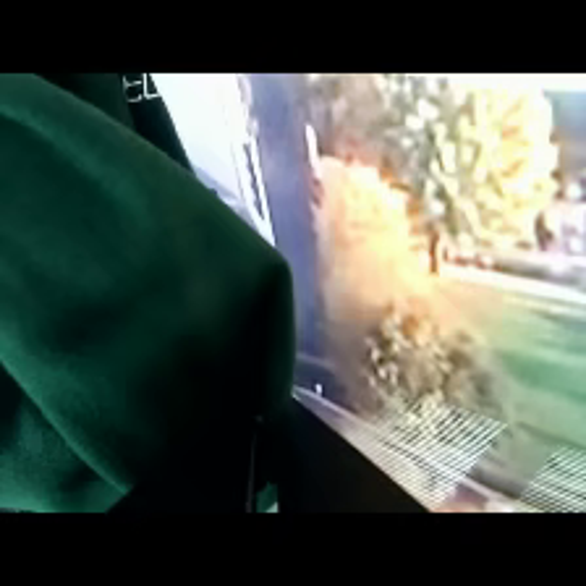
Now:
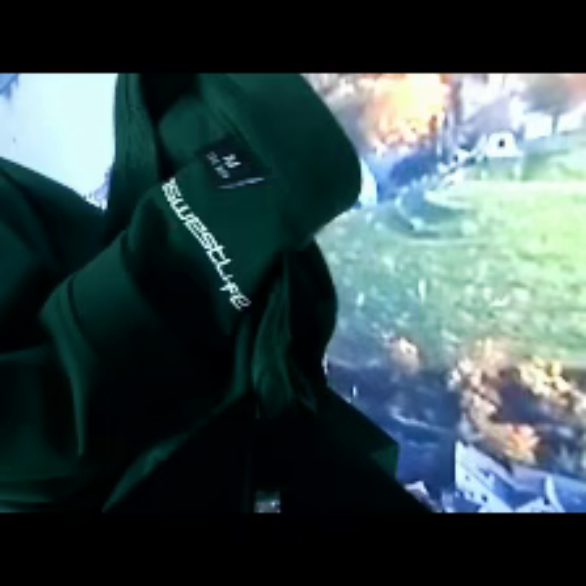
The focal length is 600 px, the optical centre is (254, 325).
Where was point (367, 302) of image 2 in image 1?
out of view
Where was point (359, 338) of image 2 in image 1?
out of view
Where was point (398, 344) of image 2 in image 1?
out of view
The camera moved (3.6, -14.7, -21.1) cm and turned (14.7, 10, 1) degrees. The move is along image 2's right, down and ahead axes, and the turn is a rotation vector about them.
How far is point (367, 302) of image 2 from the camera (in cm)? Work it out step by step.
Same point in image 1: out of view, so can't triangulate
Depth by eye: about 27.4 cm
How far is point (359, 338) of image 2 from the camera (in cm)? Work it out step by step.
Same point in image 1: out of view, so can't triangulate
Depth by eye: about 28.1 cm
